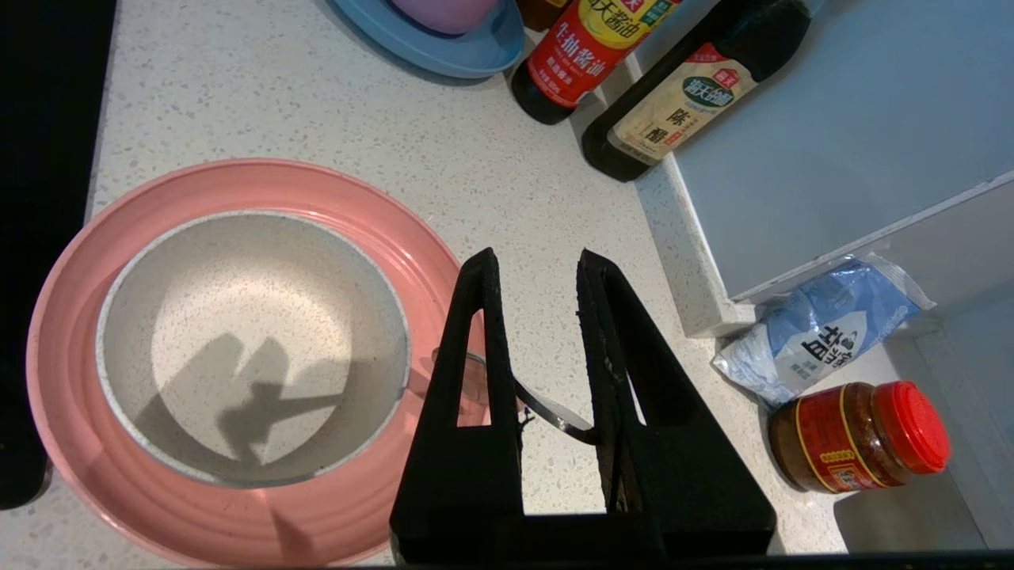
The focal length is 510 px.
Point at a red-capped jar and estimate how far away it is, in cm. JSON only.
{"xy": [863, 436], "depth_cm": 39.8}
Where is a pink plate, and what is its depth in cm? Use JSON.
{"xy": [88, 443], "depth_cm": 19.5}
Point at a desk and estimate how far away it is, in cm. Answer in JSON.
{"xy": [507, 182], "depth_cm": 40.9}
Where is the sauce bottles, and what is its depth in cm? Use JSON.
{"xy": [588, 59], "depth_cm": 41.7}
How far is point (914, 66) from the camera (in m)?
0.348
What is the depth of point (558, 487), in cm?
31.1
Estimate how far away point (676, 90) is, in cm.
42.1
